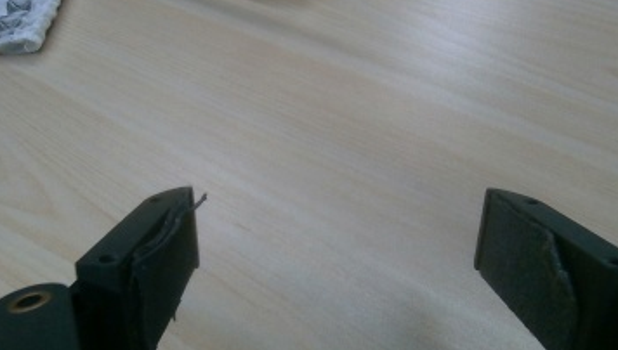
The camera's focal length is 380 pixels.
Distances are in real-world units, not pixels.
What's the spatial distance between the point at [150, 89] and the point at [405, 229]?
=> about 5.3 inches
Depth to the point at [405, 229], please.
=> about 5.5 inches
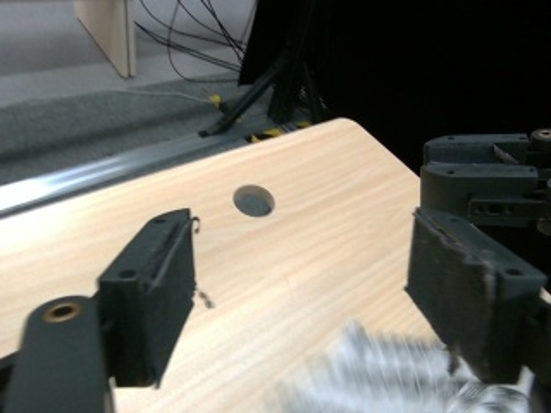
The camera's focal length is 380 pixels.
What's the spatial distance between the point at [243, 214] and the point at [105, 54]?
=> about 60.2 inches
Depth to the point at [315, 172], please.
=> about 19.4 inches
